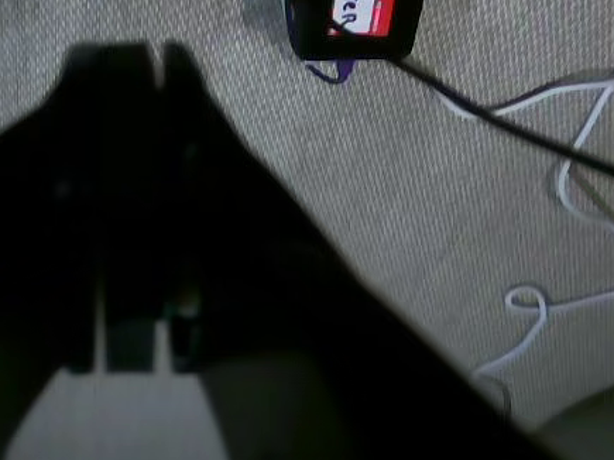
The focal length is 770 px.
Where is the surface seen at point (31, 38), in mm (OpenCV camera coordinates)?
(-256, -179, 676)

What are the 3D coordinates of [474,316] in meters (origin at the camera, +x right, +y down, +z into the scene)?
(0.206, 0.108, 1.091)

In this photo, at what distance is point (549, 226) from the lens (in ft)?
3.23

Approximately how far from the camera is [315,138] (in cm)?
83.3

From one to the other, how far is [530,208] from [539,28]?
0.24 metres

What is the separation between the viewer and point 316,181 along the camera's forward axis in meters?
0.88

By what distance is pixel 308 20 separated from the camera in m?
0.65

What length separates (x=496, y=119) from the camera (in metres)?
0.86

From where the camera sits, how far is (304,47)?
663mm

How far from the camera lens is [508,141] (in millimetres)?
882

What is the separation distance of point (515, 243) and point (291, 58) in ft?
1.29

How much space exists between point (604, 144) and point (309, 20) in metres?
0.41

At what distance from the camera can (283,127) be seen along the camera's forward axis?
0.81m

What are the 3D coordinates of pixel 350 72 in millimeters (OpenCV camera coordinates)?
(41, -157, 781)

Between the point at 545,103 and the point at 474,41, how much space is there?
11.6 cm

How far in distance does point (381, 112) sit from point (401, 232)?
18.1 cm

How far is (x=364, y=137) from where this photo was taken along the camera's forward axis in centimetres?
84.2
